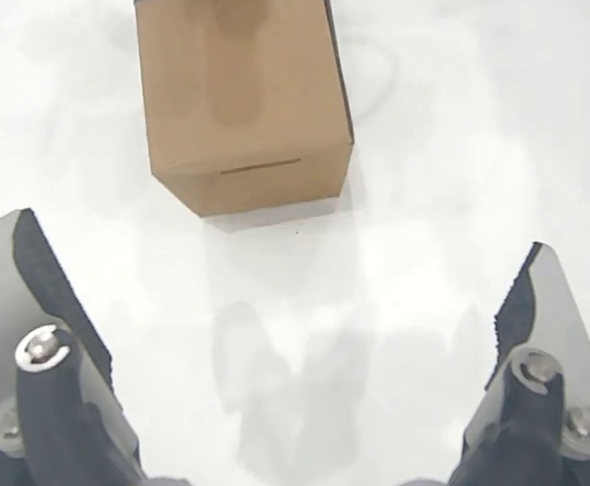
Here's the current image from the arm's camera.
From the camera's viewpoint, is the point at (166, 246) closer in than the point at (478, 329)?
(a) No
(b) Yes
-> (a) No
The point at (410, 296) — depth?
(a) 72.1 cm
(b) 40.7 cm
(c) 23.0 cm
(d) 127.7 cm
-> (c) 23.0 cm
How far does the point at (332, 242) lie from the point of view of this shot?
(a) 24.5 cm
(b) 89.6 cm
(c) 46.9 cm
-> (a) 24.5 cm
